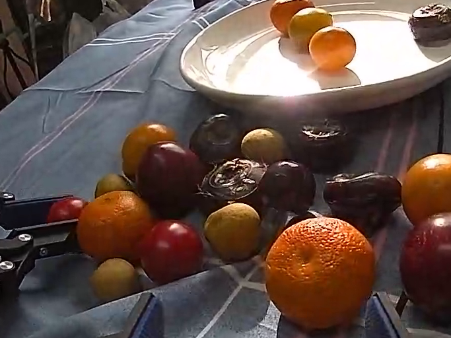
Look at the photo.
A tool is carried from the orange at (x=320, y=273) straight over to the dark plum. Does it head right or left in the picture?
Right.
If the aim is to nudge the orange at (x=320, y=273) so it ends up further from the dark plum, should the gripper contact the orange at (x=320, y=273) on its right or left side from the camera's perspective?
Right.
